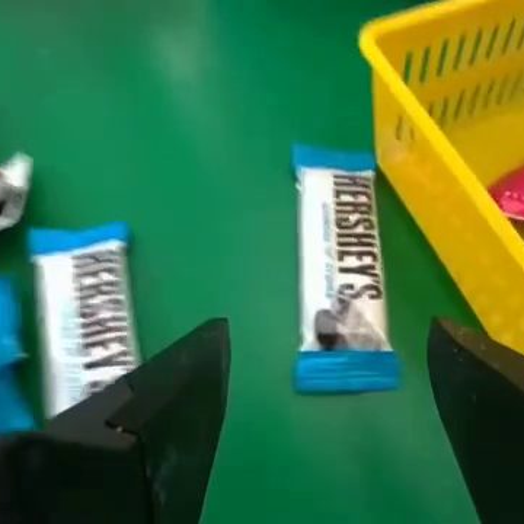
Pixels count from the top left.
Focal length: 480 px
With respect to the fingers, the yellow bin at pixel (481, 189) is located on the right.
